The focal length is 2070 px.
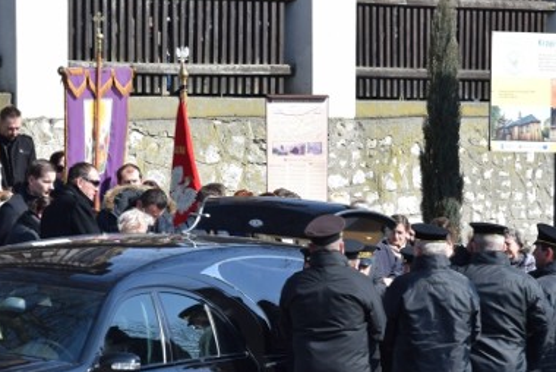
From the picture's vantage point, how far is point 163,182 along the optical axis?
2188 cm

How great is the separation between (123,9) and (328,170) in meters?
3.21

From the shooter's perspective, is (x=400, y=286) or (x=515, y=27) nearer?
(x=400, y=286)

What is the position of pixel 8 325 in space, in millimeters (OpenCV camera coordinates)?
(-1529, 792, 11642)

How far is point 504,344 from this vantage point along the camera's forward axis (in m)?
12.5

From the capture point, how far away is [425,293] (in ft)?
39.8

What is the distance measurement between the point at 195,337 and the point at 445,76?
41.8 ft

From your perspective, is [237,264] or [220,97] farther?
[220,97]

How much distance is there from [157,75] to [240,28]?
1.31 m

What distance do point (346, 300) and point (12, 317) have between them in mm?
1913

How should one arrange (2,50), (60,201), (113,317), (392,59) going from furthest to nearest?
1. (392,59)
2. (2,50)
3. (60,201)
4. (113,317)

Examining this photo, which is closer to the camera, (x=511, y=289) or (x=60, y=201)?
(x=511, y=289)

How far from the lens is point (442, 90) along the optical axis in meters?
24.5

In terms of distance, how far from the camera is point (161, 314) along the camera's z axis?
470 inches

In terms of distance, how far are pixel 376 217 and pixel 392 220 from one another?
415mm

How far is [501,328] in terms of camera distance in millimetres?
12538

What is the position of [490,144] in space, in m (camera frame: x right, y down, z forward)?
(2.24, -0.44, 21.87)

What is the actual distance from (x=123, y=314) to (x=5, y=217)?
5.31 metres

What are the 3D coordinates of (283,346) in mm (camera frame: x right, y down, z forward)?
(32, 980, 12628)

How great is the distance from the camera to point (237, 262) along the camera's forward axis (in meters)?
12.8

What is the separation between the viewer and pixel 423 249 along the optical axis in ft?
40.4

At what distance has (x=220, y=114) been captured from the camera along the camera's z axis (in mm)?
22616

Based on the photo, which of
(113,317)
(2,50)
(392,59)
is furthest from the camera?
(392,59)
